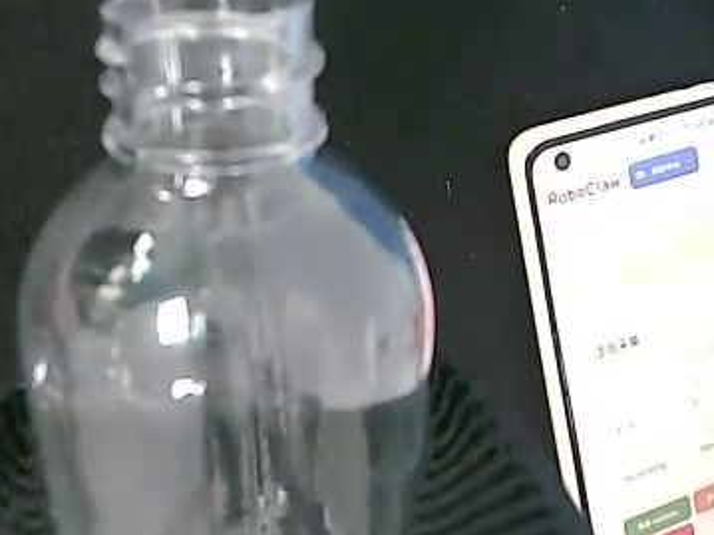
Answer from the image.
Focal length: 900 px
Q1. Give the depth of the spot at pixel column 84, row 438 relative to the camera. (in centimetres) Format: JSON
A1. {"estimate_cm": 9.6}

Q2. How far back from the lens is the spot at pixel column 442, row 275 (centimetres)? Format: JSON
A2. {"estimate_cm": 24.5}

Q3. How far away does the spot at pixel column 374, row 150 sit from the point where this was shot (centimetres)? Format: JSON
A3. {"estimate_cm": 23.4}

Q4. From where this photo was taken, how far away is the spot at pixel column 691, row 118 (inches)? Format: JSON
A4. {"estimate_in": 10.4}

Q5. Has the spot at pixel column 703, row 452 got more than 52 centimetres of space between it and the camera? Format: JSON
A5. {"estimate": false}

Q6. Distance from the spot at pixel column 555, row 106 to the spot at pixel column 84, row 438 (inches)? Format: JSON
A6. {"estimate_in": 7.3}

